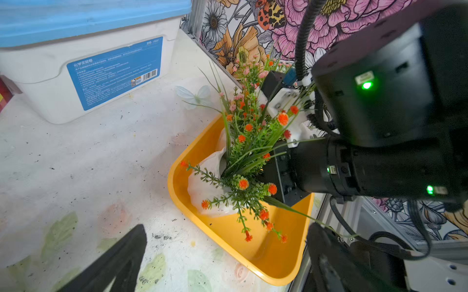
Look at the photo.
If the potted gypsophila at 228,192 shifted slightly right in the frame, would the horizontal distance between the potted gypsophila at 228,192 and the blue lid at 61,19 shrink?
No

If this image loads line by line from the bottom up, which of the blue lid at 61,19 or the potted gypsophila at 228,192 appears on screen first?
The potted gypsophila

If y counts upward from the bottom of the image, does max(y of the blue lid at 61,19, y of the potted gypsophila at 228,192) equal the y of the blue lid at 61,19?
Yes

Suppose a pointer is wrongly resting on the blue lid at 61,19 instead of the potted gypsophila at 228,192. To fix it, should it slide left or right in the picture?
Right

